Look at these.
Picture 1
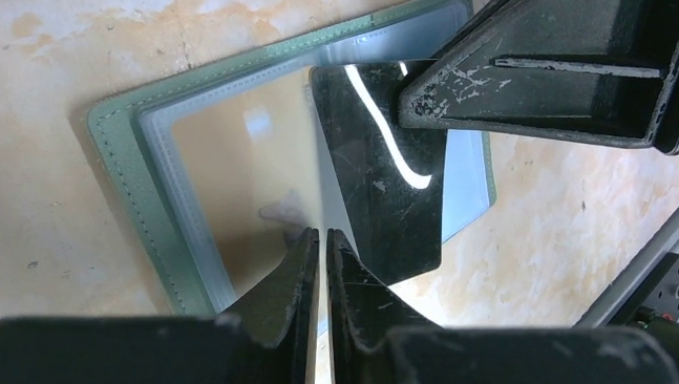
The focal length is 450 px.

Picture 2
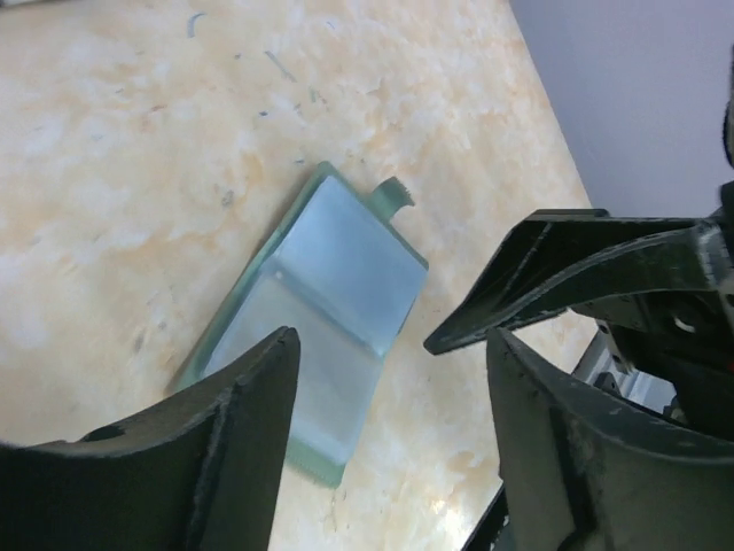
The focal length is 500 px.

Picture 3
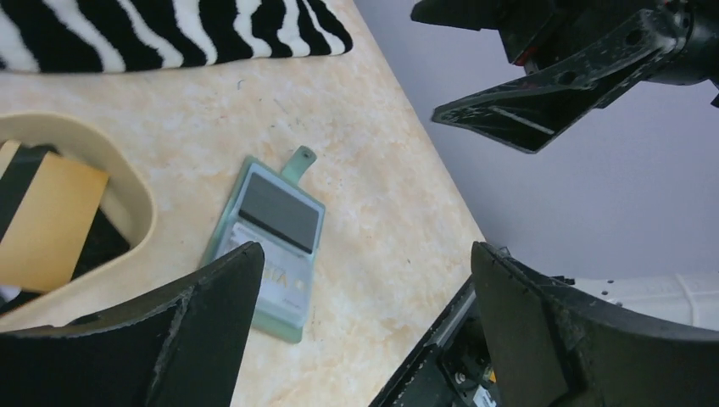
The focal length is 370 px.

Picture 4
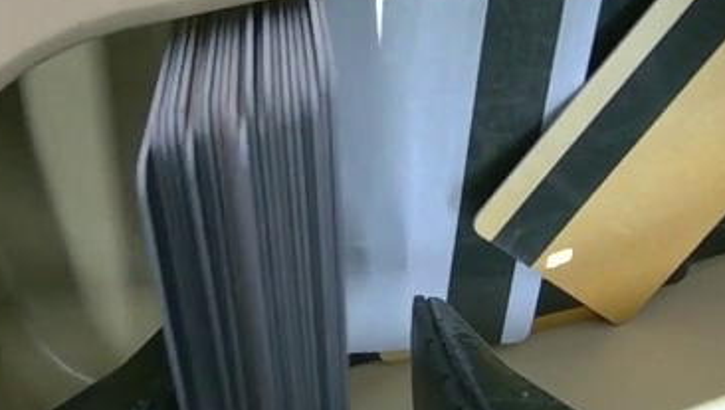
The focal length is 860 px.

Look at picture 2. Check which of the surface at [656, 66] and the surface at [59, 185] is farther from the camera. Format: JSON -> {"answer": "surface at [656, 66]"}
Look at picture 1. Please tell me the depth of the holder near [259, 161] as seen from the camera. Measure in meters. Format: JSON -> {"answer_m": 0.144}
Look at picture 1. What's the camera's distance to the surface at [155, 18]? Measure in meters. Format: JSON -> {"answer_m": 0.122}
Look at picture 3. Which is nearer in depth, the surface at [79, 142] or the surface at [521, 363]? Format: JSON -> {"answer": "surface at [521, 363]"}
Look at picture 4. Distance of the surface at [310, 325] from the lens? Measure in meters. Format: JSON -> {"answer_m": 0.093}
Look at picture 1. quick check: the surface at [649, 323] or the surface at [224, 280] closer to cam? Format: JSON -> {"answer": "surface at [224, 280]"}
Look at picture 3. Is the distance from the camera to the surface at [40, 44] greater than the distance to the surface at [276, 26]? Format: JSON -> {"answer": false}
